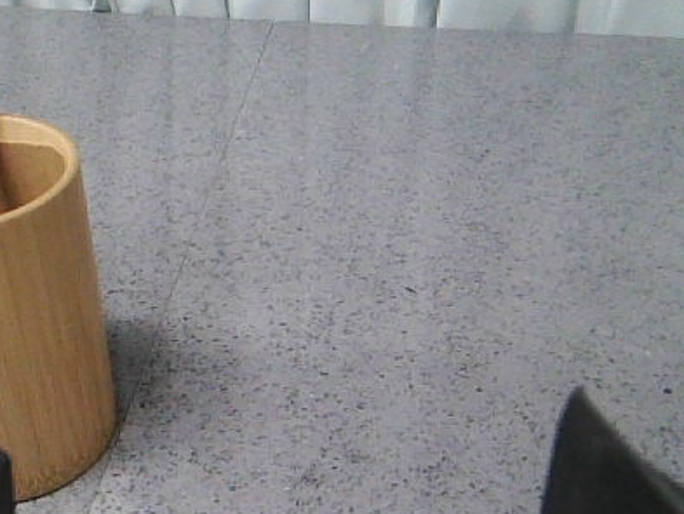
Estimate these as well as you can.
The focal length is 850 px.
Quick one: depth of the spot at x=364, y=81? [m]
0.651 m.

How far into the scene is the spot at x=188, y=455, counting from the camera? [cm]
35.3 cm.

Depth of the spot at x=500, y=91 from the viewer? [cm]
64.5 cm.

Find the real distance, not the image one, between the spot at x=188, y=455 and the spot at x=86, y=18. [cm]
50.8 cm.

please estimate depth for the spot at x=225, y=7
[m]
0.745 m.

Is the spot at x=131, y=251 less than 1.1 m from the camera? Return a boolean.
True

